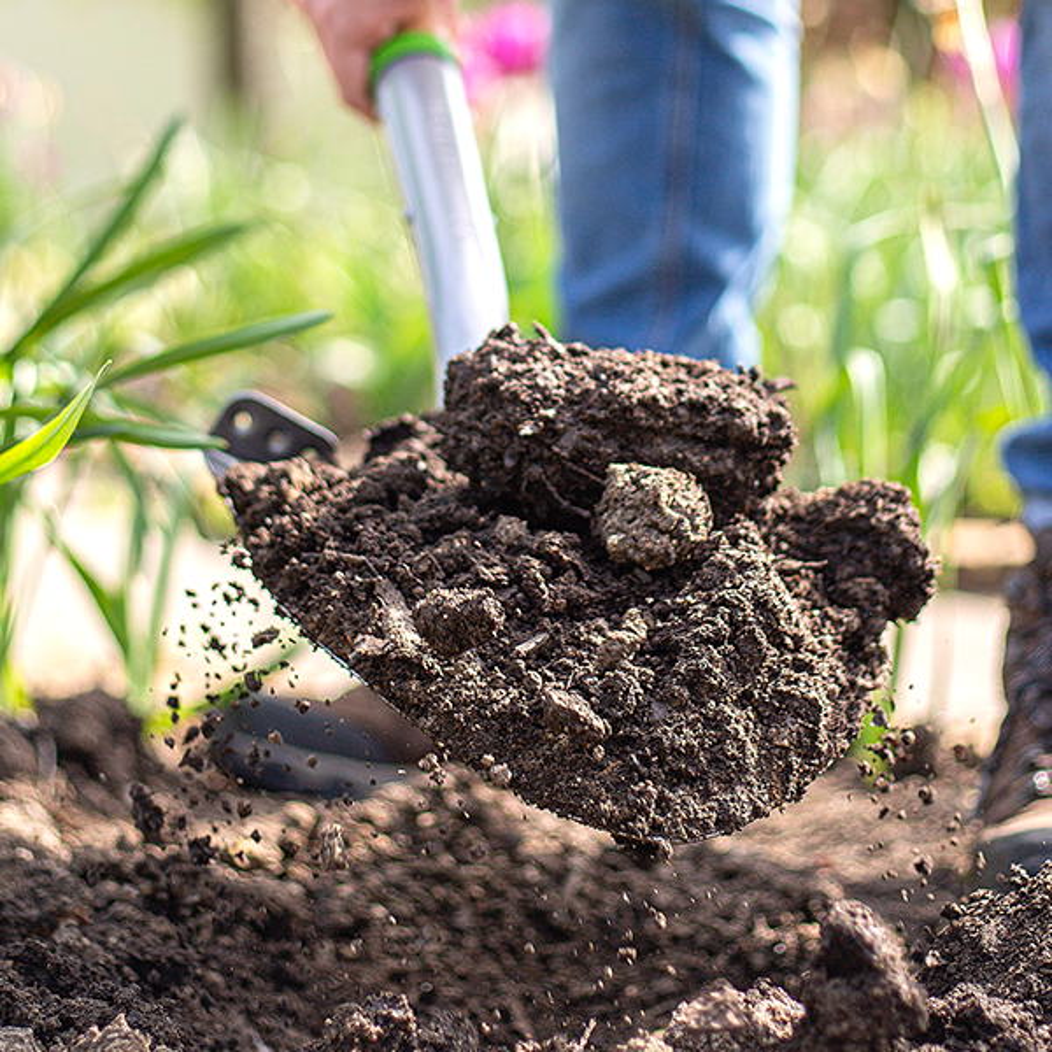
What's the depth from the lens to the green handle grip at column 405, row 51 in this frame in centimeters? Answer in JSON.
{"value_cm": 69.0}
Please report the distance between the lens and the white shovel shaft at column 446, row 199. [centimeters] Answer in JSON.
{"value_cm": 67.1}
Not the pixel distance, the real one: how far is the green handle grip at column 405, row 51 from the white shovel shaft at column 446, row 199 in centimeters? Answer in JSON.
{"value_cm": 7.4}
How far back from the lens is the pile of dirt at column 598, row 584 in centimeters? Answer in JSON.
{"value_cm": 57.3}
